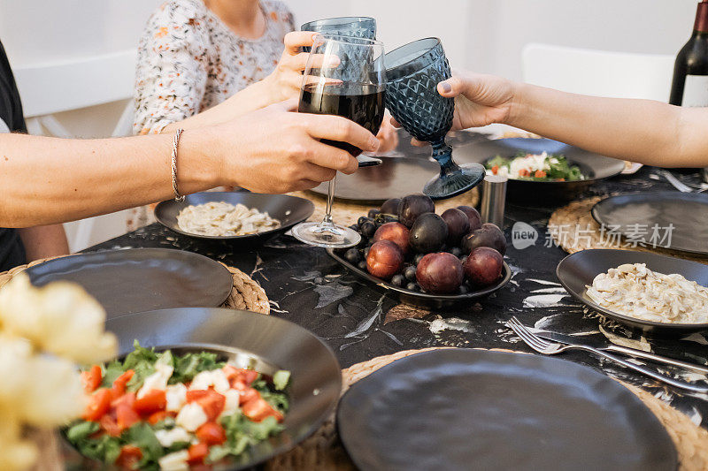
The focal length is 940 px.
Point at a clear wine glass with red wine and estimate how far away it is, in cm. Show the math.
Position in the image: (349, 98)
Edge pixels: (326, 246), (350, 38)
Size in pixels = √((350 − 326)² + (246 − 38)²) = 209 px
Real size ≈ 22.7 cm
Depth = focal length × real size / size in pixels = 940 × 22.7 / 209 = 102.1 cm
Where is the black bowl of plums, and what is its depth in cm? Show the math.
Position in the image: (428, 254)
Edge pixels: (327, 250), (508, 266)
Size in pixels = √((508 − 327)² + (266 − 250)²) = 182 px
Real size ≈ 19.9 cm
Depth = focal length × real size / size in pixels = 940 × 19.9 / 182 = 102.8 cm
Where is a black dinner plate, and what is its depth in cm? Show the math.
Position in the image: (499, 417)
Edge pixels: (340, 406), (661, 425)
Size in pixels = √((661 − 340)² + (425 − 406)²) = 322 px
Real size ≈ 27.7 cm
Depth = focal length × real size / size in pixels = 940 × 27.7 / 322 = 80.9 cm
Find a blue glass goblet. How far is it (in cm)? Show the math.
Position in the image: (427, 110)
Edge pixels: (404, 45), (456, 193)
Size in pixels = √((456 − 404)² + (193 − 45)²) = 157 px
Real size ≈ 18.4 cm
Depth = focal length × real size / size in pixels = 940 × 18.4 / 157 = 110.2 cm
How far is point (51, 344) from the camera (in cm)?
59.6
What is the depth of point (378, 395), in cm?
81.8
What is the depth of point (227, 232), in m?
1.159
